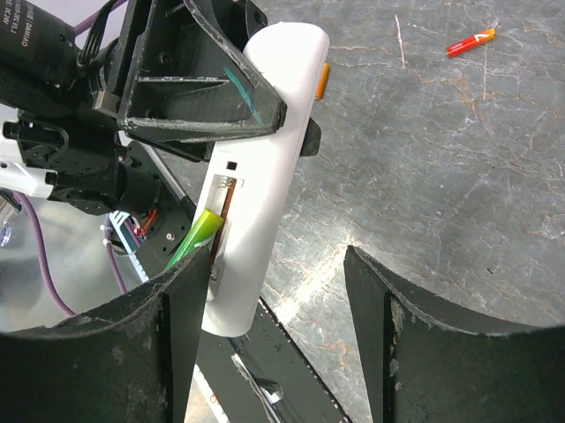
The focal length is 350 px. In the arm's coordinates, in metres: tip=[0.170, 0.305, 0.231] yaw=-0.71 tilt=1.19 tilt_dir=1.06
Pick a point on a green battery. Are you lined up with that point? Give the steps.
Green battery: pixel (200, 234)
Going straight down, the gripper lands at: (275, 254)
Offset right in the image ≈ -0.026 m
Offset up in the image ≈ 0.009 m
Image right, in the arm's axes = (cos(yaw), sin(yaw)) = (cos(-0.71), sin(-0.71)) = (0.758, -0.652)
Image up, in the arm's axes = (-sin(yaw), cos(yaw)) = (0.652, 0.758)
Move = offset right · image right + offset up · image up = -0.026 · (0.758, -0.652) + 0.009 · (0.652, 0.758) = (-0.014, 0.024) m
New position = tip + move = (0.170, 0.305) + (-0.014, 0.024) = (0.156, 0.329) m
Distance to move = √((-0.014)² + 0.024²) = 0.028 m
Lined up (within 0.02 m)? 0.028 ≥ 0.02, so no
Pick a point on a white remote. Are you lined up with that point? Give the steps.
White remote: pixel (266, 159)
Going straight down, the gripper lands at: (275, 254)
Offset right in the image ≈ 0.004 m
Offset up in the image ≈ 0.039 m
Image right, in the arm's axes = (cos(yaw), sin(yaw)) = (cos(-0.71), sin(-0.71)) = (0.758, -0.652)
Image up, in the arm's axes = (-sin(yaw), cos(yaw)) = (0.652, 0.758)
Move = offset right · image right + offset up · image up = 0.004 · (0.758, -0.652) + 0.039 · (0.652, 0.758) = (0.028, 0.027) m
New position = tip + move = (0.170, 0.305) + (0.028, 0.027) = (0.198, 0.332) m
Distance to move = √(0.028² + 0.027²) = 0.039 m
Lined up (within 0.02 m)? 0.039 ≥ 0.02, so no
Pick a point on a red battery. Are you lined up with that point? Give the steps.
Red battery: pixel (468, 42)
Going straight down, the gripper lands at: (275, 254)
Offset right in the image ≈ 0.111 m
Offset up in the image ≈ 0.226 m
Image right, in the arm's axes = (cos(yaw), sin(yaw)) = (cos(-0.71), sin(-0.71)) = (0.758, -0.652)
Image up, in the arm's axes = (-sin(yaw), cos(yaw)) = (0.652, 0.758)
Move = offset right · image right + offset up · image up = 0.111 · (0.758, -0.652) + 0.226 · (0.652, 0.758) = (0.231, 0.099) m
New position = tip + move = (0.170, 0.305) + (0.231, 0.099) = (0.401, 0.404) m
Distance to move = √(0.231² + 0.099²) = 0.251 m
Lined up (within 0.02 m)? 0.251 ≥ 0.02, so no
